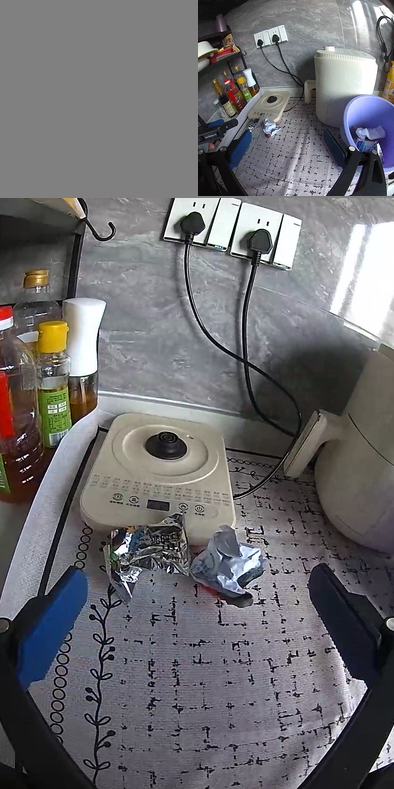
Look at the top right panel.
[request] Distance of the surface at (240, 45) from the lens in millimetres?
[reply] Approximately 412mm.
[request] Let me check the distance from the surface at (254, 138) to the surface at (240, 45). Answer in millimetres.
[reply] I'd say 518mm.
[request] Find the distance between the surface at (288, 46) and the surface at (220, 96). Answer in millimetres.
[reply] I'd say 439mm.
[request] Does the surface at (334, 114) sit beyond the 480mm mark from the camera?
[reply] No
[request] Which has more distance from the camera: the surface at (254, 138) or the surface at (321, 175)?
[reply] The surface at (254, 138), by depth.
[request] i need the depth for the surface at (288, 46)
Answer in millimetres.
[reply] It's roughly 393mm from the lens.
